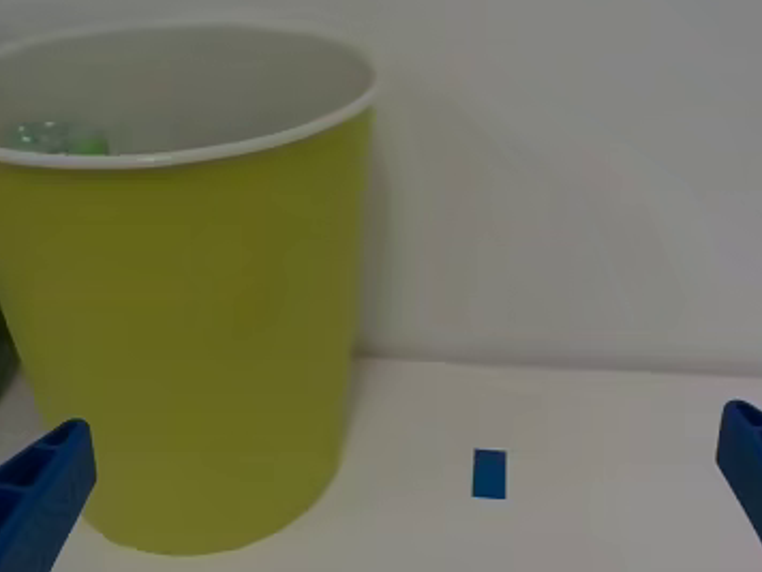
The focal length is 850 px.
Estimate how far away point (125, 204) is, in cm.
31.3
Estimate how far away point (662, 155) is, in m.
0.505
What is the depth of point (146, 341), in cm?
35.2
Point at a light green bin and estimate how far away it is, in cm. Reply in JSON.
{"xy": [178, 343], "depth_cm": 35.5}
